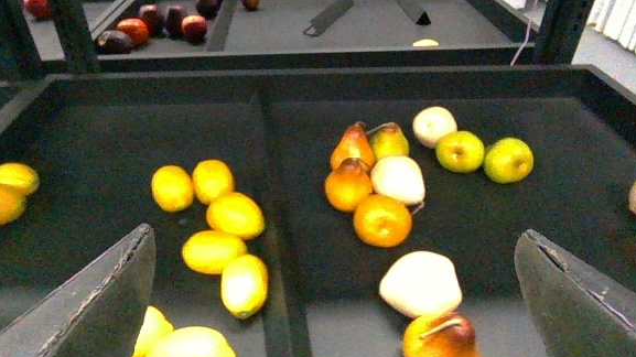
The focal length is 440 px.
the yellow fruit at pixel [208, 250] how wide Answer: 0.058m
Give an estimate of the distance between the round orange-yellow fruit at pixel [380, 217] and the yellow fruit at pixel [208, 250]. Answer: 0.241m
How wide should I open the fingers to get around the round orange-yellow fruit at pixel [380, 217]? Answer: 0.084m
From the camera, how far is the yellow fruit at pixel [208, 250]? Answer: 0.584m
